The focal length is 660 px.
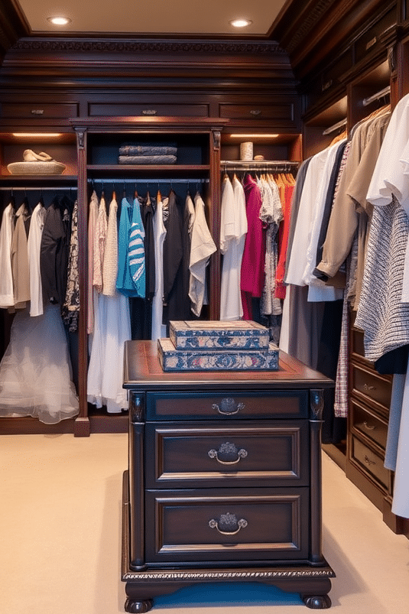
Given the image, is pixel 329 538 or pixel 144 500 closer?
pixel 144 500

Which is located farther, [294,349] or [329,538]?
[294,349]

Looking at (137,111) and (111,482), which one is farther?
(137,111)

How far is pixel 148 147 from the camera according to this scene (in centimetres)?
449

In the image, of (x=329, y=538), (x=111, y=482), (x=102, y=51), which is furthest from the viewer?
(x=102, y=51)

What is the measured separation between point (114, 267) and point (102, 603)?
2.38 meters

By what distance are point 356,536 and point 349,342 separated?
0.98 m

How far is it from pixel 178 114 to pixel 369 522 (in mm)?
2863

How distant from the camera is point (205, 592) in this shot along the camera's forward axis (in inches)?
99.3

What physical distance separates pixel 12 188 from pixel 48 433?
1722 mm

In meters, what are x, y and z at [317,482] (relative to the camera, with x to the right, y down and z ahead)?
(0.39, 0.60, 2.41)

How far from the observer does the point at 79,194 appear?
4.24 meters

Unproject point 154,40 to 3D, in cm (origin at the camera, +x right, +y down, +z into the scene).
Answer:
(-34, -181, 428)

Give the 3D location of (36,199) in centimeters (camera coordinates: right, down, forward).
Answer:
(-125, -79, 476)

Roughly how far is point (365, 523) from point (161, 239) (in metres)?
2.18

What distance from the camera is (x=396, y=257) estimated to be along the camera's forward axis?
96.4 inches

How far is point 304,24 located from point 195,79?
94 cm

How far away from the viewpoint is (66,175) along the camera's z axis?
447cm

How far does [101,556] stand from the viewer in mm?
2789

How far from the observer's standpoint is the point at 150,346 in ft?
9.98

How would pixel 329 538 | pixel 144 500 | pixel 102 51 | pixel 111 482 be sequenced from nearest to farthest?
pixel 144 500 < pixel 329 538 < pixel 111 482 < pixel 102 51

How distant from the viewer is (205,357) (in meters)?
2.49

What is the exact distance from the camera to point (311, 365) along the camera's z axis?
13.8ft
